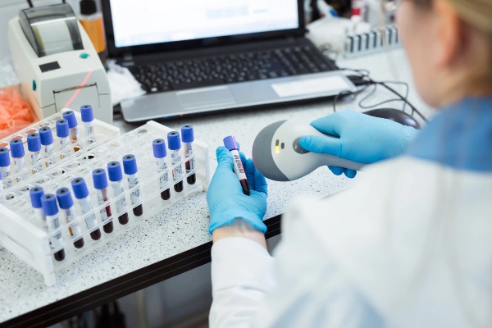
Width across the barcode scanner @ (x=289, y=152), please. Measure in centimetres.

7.7 centimetres

How long is the tube with dark red liquid @ (x=237, y=162), as best you can tell? Measure in centimetres.

8.2 centimetres

Let me know the length of the laptop keyboard @ (x=228, y=69). Measure in centimetres.

32.8 centimetres

Depth to the laptop keyboard @ (x=228, y=69), please. Measure in centimetres.

135.6 centimetres

